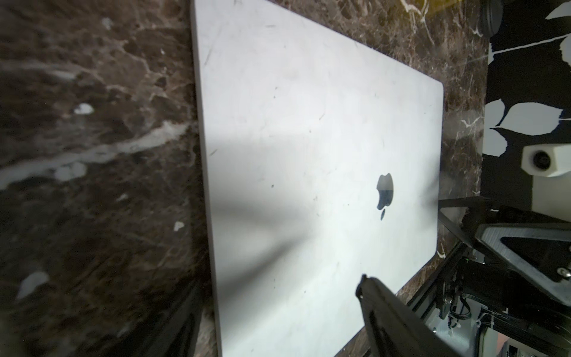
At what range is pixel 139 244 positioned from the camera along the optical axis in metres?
0.08

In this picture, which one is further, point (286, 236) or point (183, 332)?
point (286, 236)

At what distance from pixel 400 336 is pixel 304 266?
61 millimetres

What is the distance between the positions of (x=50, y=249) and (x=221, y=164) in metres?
0.06

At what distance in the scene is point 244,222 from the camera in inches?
3.81

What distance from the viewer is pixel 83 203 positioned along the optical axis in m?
0.07

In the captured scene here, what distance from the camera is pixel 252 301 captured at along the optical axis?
0.10m

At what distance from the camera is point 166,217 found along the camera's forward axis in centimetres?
8.8

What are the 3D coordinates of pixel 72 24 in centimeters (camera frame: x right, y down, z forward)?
(-7.1, -4.7, 6.7)

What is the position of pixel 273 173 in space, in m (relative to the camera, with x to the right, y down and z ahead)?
(-0.004, 0.000, 0.104)

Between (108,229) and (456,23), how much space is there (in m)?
0.47

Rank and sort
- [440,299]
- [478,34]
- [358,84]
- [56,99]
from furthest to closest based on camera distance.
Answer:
[478,34]
[440,299]
[358,84]
[56,99]

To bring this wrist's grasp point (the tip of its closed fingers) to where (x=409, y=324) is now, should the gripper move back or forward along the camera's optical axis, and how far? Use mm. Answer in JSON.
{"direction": "back", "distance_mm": 31}

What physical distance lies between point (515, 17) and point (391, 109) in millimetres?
617

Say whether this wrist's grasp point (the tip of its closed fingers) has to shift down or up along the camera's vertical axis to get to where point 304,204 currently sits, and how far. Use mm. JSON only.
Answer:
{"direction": "up", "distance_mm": 33}

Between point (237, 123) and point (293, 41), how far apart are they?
2.10 inches

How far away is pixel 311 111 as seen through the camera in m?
0.12

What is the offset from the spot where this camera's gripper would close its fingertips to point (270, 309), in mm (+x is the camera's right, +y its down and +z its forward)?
(-6, 19, 14)

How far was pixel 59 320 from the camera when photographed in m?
0.07

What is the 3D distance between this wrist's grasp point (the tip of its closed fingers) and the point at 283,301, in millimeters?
26

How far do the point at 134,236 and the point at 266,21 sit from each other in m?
0.11

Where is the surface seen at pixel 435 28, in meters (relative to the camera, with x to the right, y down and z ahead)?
(0.201, -0.175, 0.258)

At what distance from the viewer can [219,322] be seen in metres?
0.09

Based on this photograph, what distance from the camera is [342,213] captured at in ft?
0.46

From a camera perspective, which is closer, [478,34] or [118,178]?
[118,178]

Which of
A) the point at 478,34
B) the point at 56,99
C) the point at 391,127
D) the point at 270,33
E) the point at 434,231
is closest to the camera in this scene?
the point at 56,99

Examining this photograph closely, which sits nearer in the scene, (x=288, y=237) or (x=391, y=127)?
(x=288, y=237)
